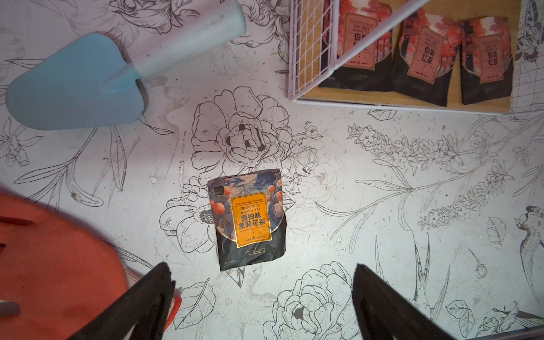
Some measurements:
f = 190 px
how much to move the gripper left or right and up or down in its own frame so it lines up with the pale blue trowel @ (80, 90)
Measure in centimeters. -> left by 15.8 cm / up by 6.9 cm
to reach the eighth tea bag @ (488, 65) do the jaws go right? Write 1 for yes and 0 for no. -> 1
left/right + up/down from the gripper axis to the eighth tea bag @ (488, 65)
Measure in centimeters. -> right by 26.7 cm / up by 8.6 cm
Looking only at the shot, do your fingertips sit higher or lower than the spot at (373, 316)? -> higher
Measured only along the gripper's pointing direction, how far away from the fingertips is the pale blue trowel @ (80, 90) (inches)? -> 4.4 in
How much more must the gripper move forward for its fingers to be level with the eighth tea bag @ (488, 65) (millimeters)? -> 189 mm
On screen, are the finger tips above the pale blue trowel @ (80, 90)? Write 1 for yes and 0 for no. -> 0
